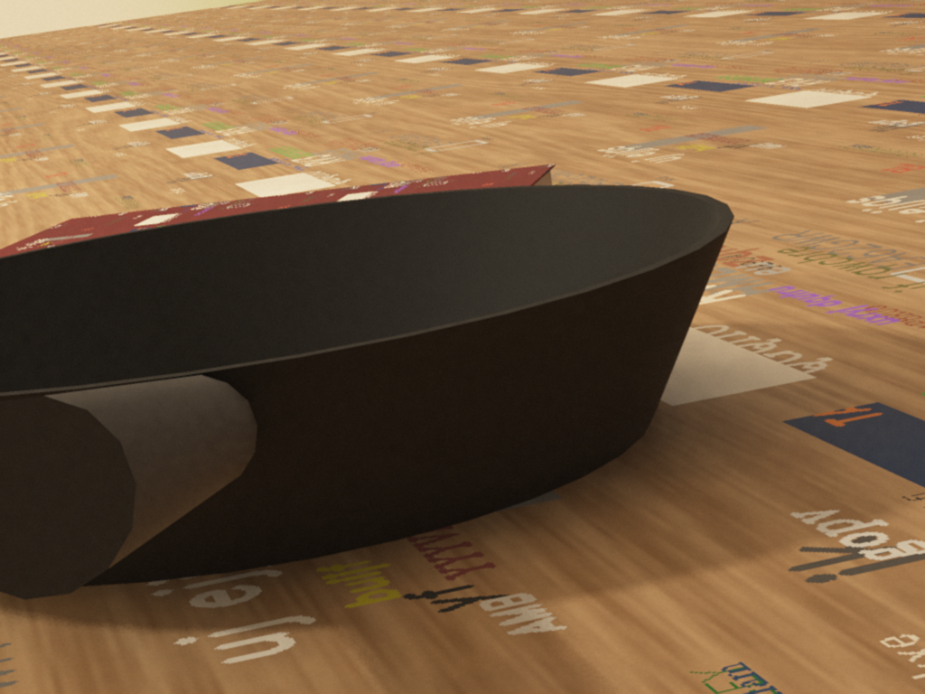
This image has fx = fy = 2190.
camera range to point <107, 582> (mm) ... 436
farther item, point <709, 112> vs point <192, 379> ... point <709, 112>
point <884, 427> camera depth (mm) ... 475
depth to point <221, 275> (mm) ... 627
